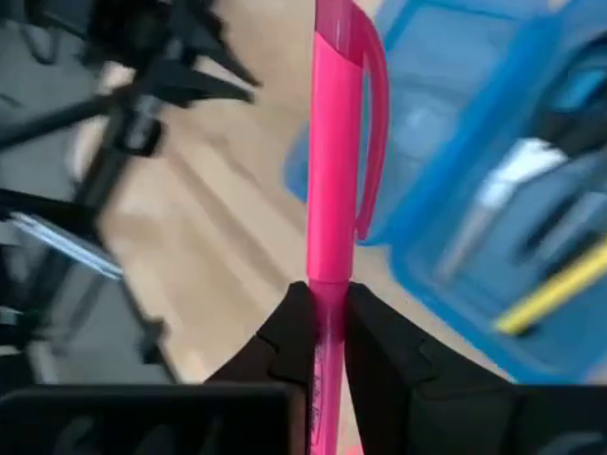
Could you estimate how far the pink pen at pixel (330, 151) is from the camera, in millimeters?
Around 88 mm.
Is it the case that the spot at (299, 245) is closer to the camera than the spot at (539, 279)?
no
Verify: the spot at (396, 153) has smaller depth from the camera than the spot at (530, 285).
no
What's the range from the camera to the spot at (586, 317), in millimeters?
Roughly 250 mm from the viewpoint.
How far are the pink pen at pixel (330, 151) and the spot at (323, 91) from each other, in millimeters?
roughly 12 mm
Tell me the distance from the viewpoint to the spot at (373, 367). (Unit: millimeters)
Maybe 73 mm.
